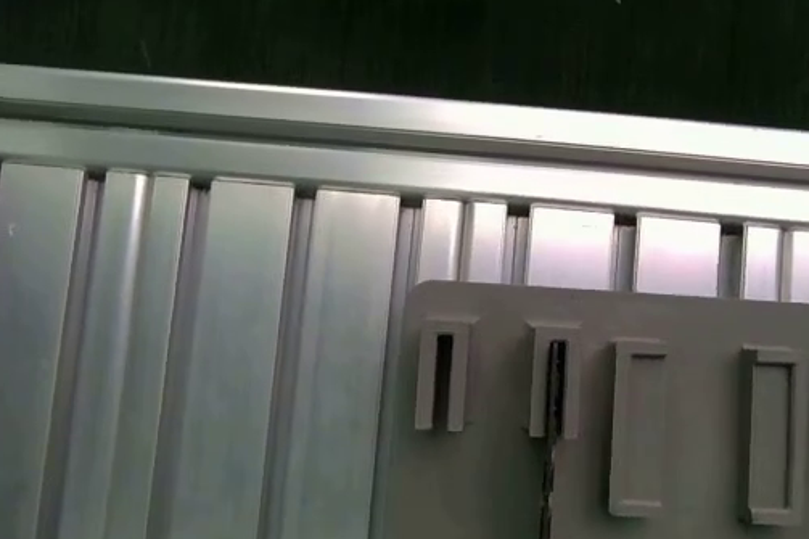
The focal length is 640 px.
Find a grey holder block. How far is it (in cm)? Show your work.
Position in the image: (776, 386)
Edge pixels: (772, 525), (775, 348)
Size in the image = sqrt((775 - 772)**2 + (525 - 348)**2) = 177 px
True size ~ 5.9 cm
Depth = focal length * true size / size in the image = 640 * 5.9 / 177 = 21.3 cm
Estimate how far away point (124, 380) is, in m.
0.227
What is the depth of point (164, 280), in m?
0.230
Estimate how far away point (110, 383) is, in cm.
22.7
